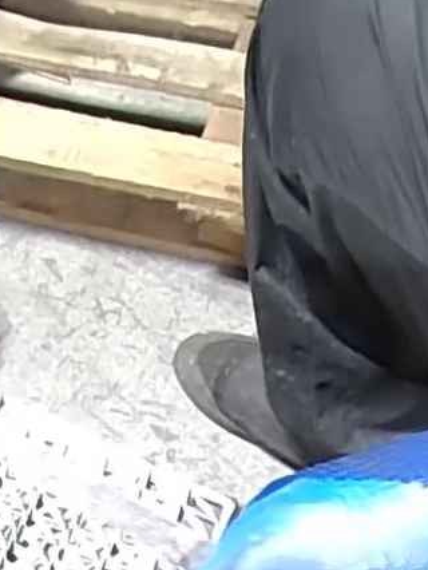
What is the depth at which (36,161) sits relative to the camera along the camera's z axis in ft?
2.491

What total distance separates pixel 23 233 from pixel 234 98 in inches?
10.01

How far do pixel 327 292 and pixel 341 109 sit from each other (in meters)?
0.123

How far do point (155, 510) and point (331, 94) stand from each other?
259 mm

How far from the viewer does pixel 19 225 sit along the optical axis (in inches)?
34.23

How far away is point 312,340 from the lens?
557 millimetres

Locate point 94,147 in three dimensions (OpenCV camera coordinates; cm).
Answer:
(-10.8, -12.1, 74.7)

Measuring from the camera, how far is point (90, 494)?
50.2 centimetres

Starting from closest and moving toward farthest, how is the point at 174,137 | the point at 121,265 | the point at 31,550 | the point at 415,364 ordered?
the point at 31,550
the point at 415,364
the point at 174,137
the point at 121,265

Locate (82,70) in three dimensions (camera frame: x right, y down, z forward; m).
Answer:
(-0.132, -0.209, 0.834)

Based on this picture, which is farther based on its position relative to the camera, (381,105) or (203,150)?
(203,150)

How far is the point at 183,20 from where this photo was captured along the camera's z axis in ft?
3.421

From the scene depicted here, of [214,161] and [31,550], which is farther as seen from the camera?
[214,161]

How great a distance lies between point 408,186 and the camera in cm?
40.6

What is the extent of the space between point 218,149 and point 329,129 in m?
0.368

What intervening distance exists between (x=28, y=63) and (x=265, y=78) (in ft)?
1.551

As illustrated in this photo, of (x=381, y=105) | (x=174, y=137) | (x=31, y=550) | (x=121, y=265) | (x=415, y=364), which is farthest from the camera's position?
(x=121, y=265)

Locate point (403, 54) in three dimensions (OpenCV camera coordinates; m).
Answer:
(0.083, -0.102, 0.403)

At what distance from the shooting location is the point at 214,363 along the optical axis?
771 millimetres

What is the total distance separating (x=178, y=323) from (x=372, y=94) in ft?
1.487

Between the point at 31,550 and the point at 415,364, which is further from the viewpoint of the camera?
the point at 415,364

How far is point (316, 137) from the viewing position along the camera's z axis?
422mm

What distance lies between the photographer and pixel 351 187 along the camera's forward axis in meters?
0.420
